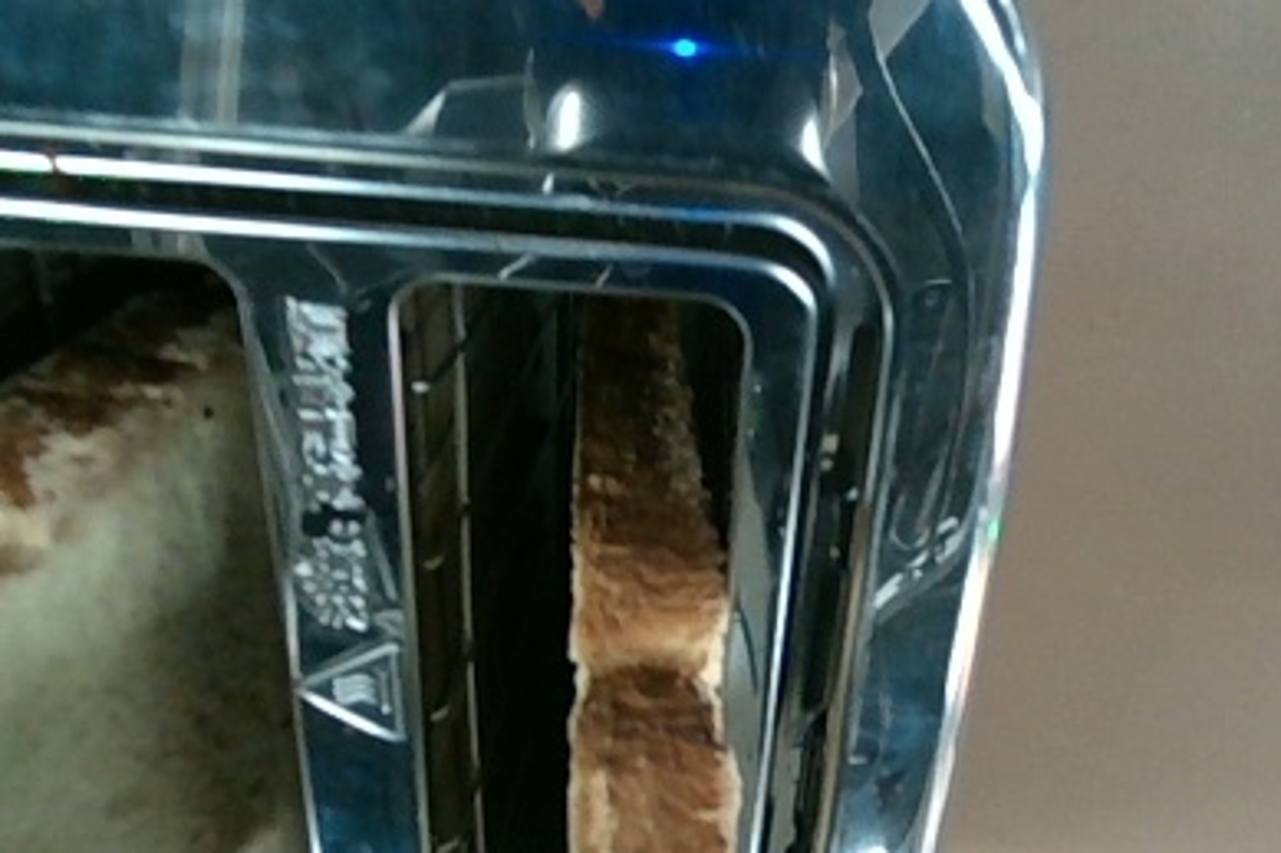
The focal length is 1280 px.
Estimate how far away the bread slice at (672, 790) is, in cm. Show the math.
Actual size ~ 1.7 cm
Endpoints: (571, 790), (739, 790)
Size in the image = 739 - 571 = 168 px
Depth = focal length * actual size / size in the image = 1280 * 1.7 / 168 = 13.0 cm
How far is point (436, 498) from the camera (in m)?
0.15
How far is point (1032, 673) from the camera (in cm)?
38.1
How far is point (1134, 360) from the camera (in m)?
0.33
